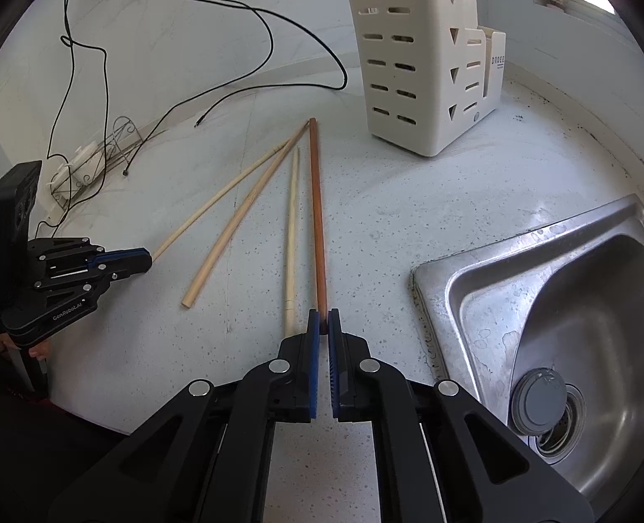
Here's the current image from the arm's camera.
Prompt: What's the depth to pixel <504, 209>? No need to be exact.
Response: 156 millimeters

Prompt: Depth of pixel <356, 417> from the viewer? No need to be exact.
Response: 69 millimeters

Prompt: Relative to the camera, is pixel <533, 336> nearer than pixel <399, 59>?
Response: yes

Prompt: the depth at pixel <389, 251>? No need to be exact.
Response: 155 millimeters

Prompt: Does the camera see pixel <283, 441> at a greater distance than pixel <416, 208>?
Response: no

